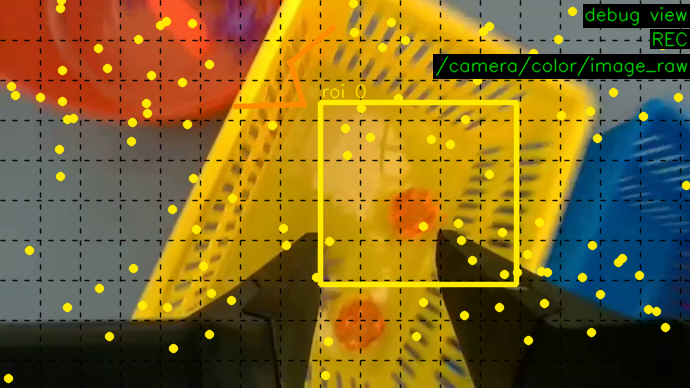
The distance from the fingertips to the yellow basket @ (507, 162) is 3.0 inches.
